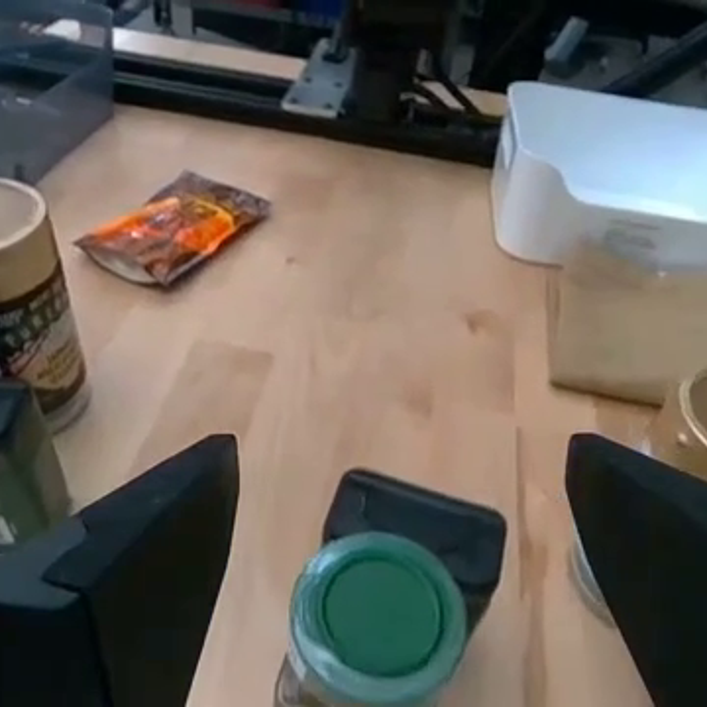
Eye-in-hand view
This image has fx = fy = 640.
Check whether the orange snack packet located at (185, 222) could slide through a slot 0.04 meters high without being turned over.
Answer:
yes
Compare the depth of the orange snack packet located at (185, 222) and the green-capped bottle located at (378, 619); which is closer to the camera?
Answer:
the green-capped bottle
